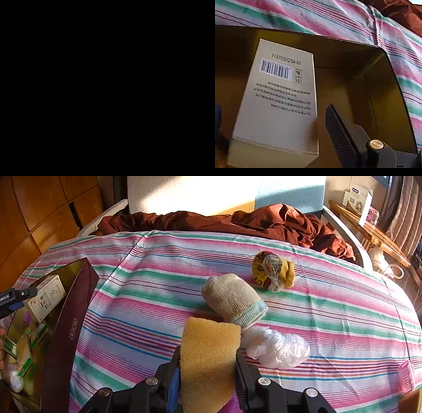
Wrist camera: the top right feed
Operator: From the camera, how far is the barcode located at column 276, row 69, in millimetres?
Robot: 137 millimetres
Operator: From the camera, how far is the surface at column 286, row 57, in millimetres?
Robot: 150 millimetres
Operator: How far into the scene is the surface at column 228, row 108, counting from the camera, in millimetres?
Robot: 165 millimetres
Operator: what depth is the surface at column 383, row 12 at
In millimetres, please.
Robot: 379 millimetres
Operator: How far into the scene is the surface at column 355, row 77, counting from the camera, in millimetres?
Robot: 244 millimetres
